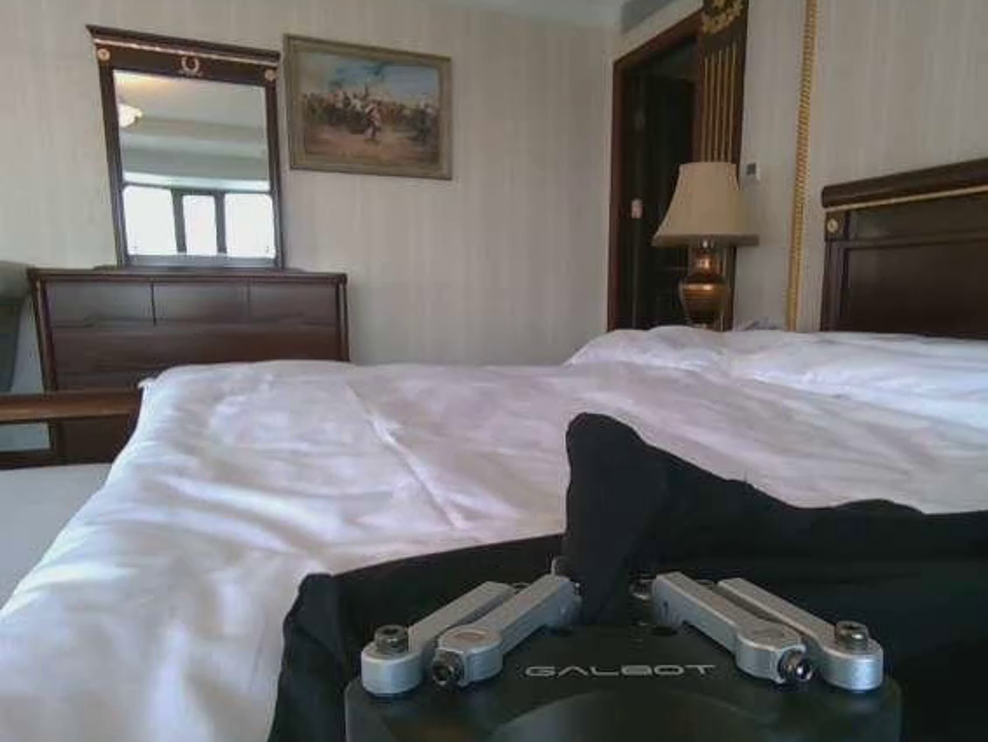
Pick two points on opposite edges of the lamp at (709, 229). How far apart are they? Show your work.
Real size ≈ 55.9 cm
Opposite edges: (682, 300), (734, 166)
Size in pixels = √((734 − 682)² + (300 − 166)²) = 144 px
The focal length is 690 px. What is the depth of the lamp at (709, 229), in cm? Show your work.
Distance = focal length × real size ÷ size in pixels = 690 × 55.9 ÷ 144 = 267.9 cm
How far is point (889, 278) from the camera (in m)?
2.28
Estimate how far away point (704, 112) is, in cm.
313.2
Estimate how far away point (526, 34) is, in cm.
367.9
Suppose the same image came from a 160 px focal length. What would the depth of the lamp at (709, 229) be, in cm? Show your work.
Distance = focal length × real size ÷ size in pixels = 160 × 55.9 ÷ 144 = 62.1 cm
